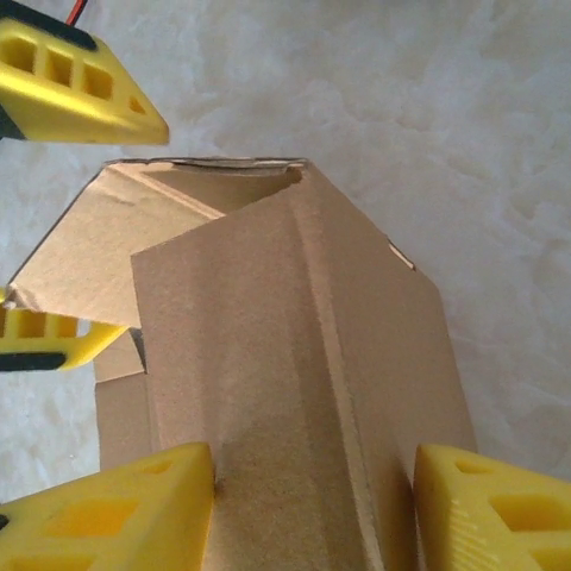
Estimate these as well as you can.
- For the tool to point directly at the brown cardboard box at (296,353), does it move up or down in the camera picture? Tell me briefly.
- In the picture, up.
